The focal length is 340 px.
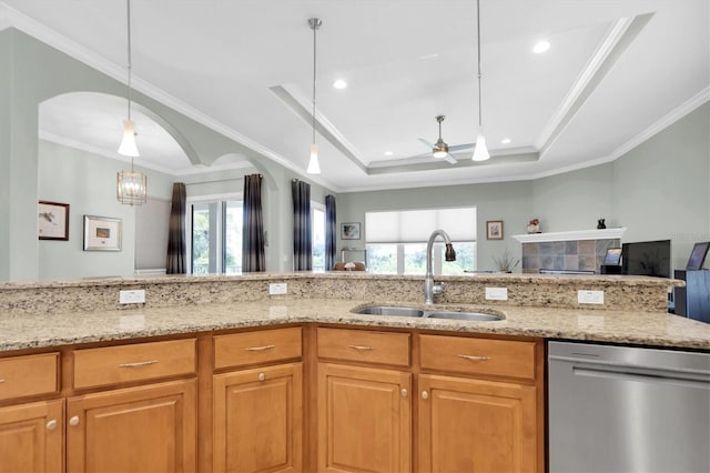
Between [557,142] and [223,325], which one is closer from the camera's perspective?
[223,325]

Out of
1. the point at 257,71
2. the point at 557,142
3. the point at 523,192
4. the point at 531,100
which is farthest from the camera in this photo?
the point at 523,192

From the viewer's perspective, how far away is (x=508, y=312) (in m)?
1.82

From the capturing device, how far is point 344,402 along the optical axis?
1.66m

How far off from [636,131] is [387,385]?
15.7ft

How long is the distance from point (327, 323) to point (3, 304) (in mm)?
1596

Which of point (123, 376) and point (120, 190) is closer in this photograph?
point (123, 376)

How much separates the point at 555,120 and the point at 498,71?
5.62ft

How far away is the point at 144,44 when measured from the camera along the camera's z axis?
2.48 meters

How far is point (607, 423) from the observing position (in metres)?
1.33

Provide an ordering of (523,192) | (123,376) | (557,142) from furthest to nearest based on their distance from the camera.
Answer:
(523,192) > (557,142) > (123,376)

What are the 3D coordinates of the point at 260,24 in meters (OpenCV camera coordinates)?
(-0.63, -1.40, 2.28)

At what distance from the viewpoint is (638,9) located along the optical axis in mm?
2129

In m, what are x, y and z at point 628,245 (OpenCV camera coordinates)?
(3.43, 0.12, 4.32)

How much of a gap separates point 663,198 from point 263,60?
4.61m

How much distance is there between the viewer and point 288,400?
1.70 metres

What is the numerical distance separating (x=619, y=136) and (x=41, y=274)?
25.3 feet

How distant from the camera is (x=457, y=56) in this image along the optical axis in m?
2.89

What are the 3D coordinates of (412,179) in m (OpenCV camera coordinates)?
(1.14, -1.14, 6.89)

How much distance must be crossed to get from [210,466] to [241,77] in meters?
2.80

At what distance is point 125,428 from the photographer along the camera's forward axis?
55.7 inches

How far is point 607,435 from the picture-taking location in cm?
133

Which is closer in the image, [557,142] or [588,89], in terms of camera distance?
[588,89]
